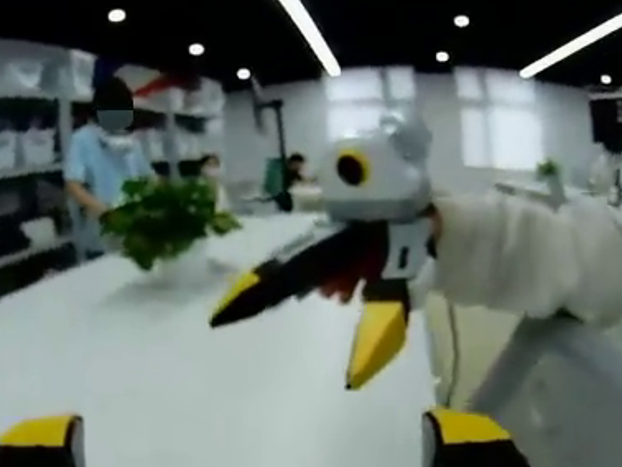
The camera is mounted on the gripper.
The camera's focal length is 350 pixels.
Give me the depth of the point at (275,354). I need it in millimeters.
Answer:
Maybe 554 millimeters.
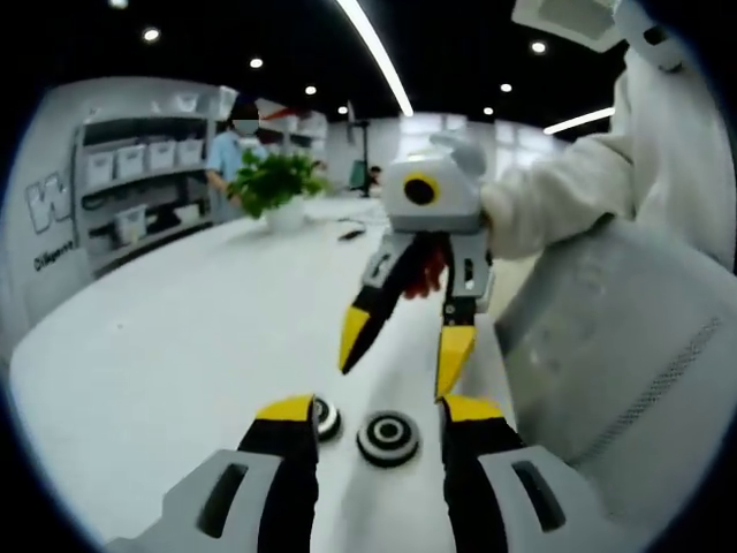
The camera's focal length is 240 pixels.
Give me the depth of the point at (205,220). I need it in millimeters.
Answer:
Maybe 1933 millimeters.
